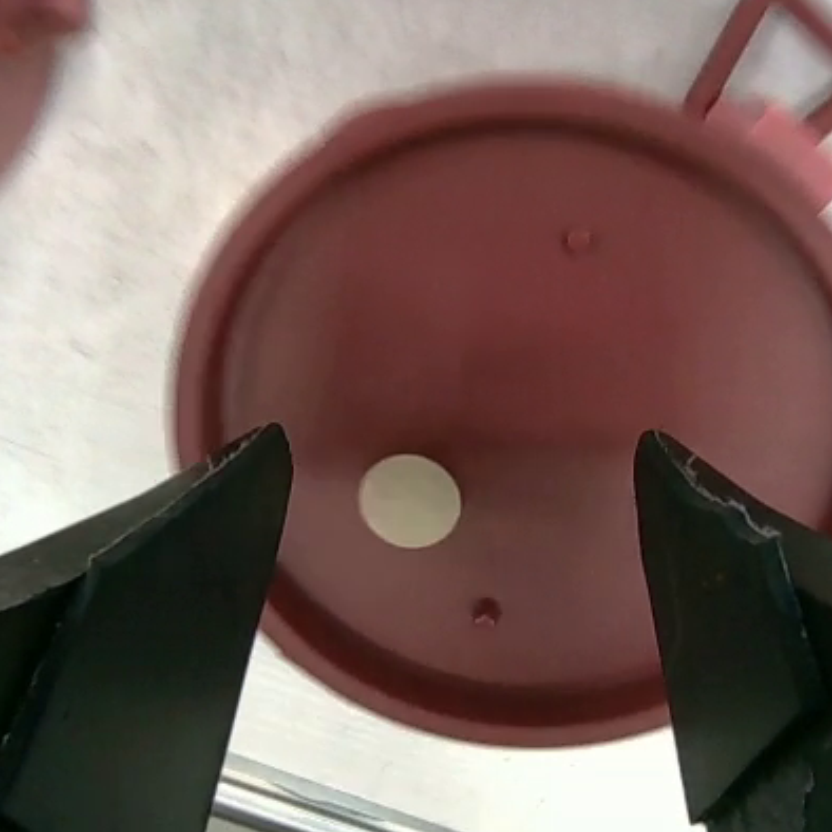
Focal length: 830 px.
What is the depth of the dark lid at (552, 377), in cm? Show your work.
Physical size ≈ 14.6 cm
Edges: (266, 627), (789, 173)
Size in the image = √((789 - 266)² + (627 - 173)²) = 693 px
Distance from the camera = focal length × physical size / size in the image = 830 × 14.6 / 693 = 17.5 cm
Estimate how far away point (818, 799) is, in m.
0.070
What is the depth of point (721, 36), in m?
0.198
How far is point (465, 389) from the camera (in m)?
0.170
